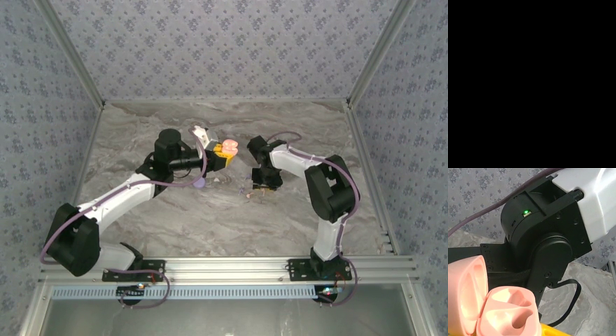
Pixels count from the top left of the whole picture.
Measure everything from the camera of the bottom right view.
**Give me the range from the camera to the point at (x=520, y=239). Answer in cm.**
about 15.4 cm

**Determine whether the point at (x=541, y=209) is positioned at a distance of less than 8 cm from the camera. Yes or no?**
no

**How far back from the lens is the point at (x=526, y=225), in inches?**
about 6.0 in

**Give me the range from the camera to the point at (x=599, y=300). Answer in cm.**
about 54.0 cm

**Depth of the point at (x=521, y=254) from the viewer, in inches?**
about 6.4 in

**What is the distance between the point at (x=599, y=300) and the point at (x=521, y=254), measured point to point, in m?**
about 0.437 m

